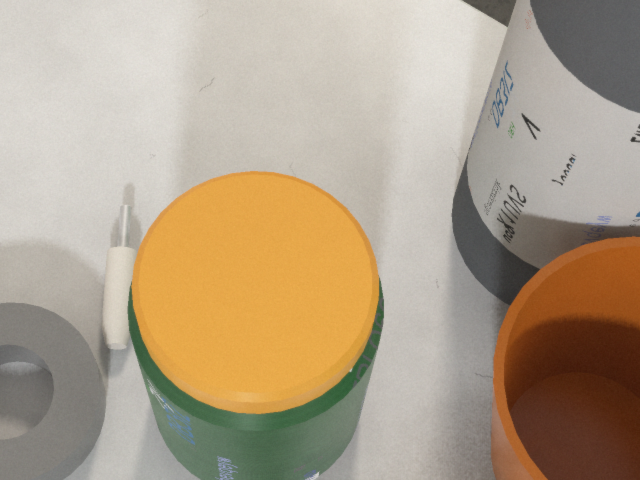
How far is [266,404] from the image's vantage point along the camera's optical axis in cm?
33.6

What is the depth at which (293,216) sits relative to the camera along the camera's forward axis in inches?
13.83

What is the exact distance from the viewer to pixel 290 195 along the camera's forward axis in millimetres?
354

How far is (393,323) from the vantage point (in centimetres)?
45.9

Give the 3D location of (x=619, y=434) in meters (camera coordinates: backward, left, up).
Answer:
(-0.443, -0.102, -0.066)

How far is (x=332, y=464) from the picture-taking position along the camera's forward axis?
17.02 inches

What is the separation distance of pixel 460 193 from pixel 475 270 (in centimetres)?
2.9

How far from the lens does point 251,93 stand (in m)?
0.49

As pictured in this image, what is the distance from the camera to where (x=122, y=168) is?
47.8 cm

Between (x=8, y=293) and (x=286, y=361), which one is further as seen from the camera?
(x=8, y=293)

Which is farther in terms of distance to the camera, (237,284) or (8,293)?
(8,293)

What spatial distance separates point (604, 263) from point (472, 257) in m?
0.08

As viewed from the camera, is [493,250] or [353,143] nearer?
[493,250]

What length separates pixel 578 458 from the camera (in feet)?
1.44

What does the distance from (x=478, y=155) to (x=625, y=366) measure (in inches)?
3.55

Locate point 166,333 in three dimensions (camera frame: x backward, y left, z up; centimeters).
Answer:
(-33.7, 4.0, -2.4)

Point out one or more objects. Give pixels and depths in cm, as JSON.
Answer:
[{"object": "jar", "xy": [256, 326], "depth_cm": 33.9}]

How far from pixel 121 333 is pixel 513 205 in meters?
0.14
